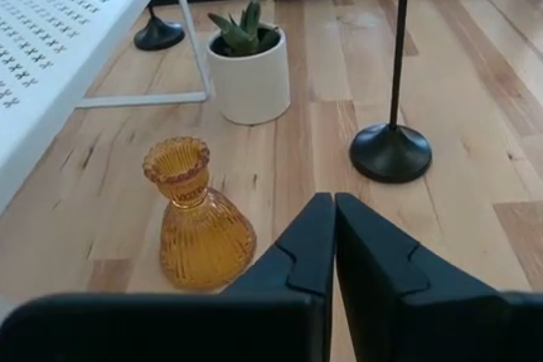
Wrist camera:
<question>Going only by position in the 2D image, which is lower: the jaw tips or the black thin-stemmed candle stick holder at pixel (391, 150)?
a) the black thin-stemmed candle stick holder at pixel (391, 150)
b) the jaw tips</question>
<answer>b</answer>
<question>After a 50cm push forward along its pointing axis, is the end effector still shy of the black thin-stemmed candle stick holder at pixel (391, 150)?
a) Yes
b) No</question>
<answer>b</answer>
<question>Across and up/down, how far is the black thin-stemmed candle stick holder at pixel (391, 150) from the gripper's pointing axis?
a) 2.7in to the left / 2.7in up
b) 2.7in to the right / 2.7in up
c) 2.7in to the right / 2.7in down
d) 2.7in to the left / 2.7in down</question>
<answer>c</answer>
